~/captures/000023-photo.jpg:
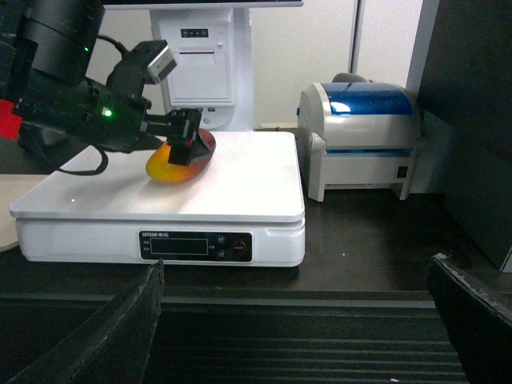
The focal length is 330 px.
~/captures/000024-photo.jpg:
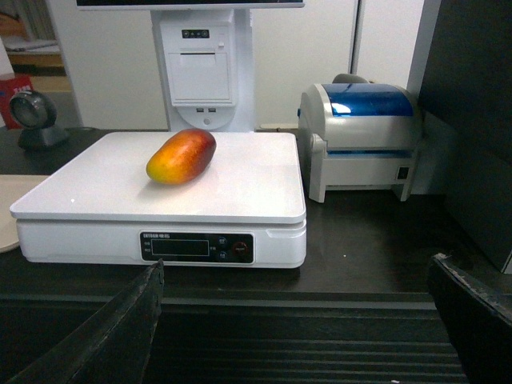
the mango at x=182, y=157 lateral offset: left by 113 millimeters
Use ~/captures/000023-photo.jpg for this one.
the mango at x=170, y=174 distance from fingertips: 323 millimeters
